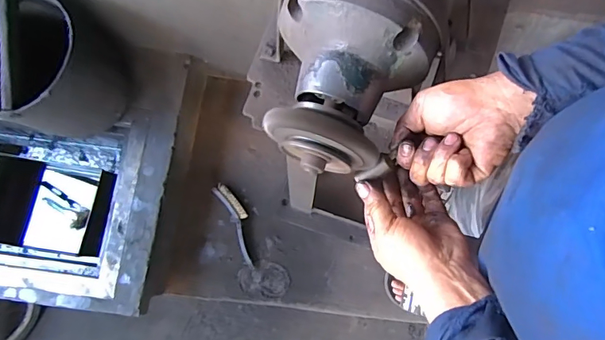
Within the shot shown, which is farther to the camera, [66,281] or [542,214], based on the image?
[66,281]

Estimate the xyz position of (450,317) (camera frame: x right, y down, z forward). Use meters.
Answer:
(0.124, 0.124, 0.354)

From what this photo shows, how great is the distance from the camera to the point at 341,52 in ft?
1.321

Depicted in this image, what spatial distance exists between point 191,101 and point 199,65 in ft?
0.373

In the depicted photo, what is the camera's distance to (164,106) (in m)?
1.299

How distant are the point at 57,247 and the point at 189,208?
0.439 metres

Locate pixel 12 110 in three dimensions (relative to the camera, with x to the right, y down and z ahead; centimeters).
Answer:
(-63.8, -12.9, 105.3)

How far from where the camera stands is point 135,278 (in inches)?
47.78

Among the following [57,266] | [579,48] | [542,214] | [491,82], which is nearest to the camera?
[542,214]

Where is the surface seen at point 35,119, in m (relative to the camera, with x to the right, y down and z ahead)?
(-0.646, -0.119, 1.152)

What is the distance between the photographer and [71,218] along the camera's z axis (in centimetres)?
145.5

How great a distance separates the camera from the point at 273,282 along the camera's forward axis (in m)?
1.293

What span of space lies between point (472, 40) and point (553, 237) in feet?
1.300

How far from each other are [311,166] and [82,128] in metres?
1.041

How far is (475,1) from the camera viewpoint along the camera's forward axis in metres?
0.604

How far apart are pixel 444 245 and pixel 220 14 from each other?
2.910 feet

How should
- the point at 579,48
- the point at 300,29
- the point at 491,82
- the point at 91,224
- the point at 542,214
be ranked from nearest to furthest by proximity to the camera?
1. the point at 542,214
2. the point at 579,48
3. the point at 491,82
4. the point at 300,29
5. the point at 91,224

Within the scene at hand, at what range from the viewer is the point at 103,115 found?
1258mm

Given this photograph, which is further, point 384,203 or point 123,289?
point 123,289

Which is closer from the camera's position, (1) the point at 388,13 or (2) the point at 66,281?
(1) the point at 388,13

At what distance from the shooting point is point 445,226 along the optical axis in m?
0.425

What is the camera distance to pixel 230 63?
1.359 metres

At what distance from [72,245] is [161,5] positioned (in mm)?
793
